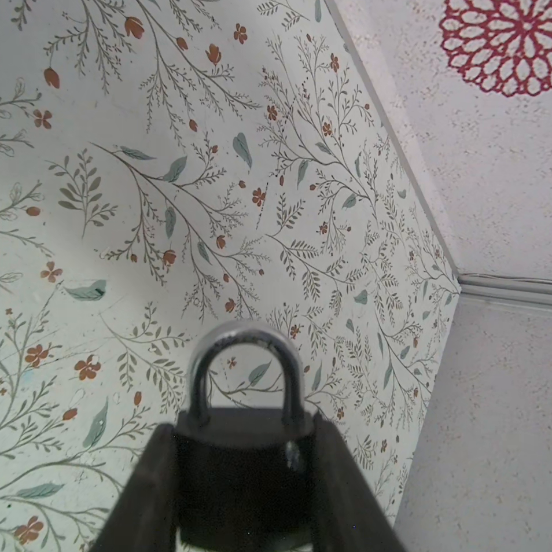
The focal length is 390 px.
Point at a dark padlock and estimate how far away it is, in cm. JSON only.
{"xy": [243, 451], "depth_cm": 8.1}
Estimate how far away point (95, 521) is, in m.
0.277
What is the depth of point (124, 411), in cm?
29.0
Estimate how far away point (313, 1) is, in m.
0.432
